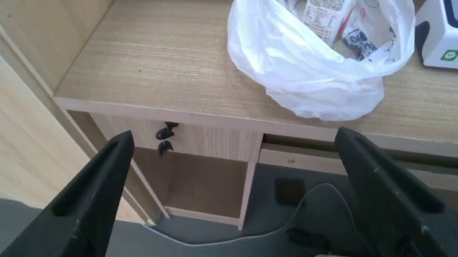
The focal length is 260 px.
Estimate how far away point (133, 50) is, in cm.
42.5
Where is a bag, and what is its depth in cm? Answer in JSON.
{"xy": [325, 85], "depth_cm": 29.6}
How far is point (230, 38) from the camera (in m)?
0.364
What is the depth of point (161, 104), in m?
0.362
